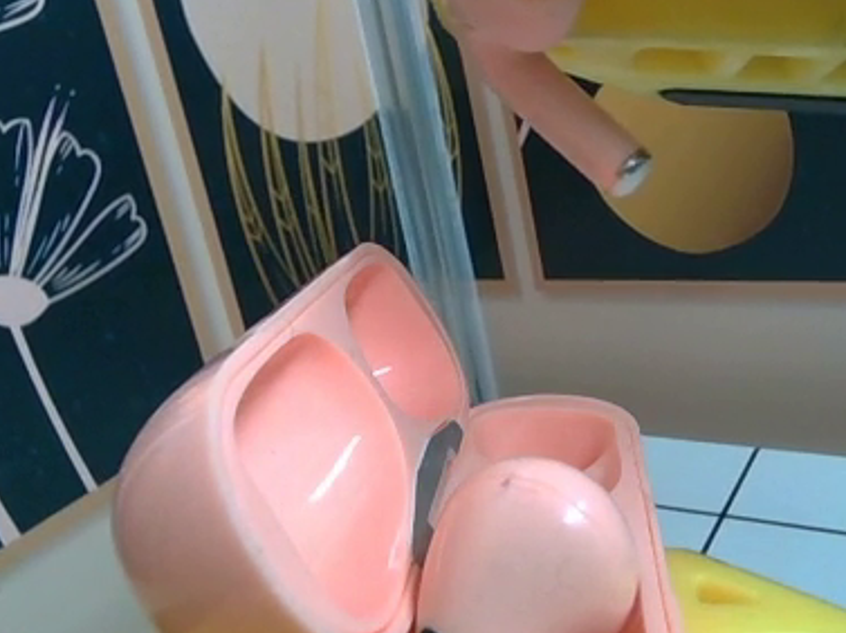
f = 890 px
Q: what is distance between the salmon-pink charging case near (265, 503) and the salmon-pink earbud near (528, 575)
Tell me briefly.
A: Roughly 1.8 cm.
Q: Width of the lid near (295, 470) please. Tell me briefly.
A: Roughly 2.2 cm.
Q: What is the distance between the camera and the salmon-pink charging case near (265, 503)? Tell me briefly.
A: 5.7 cm from the camera.
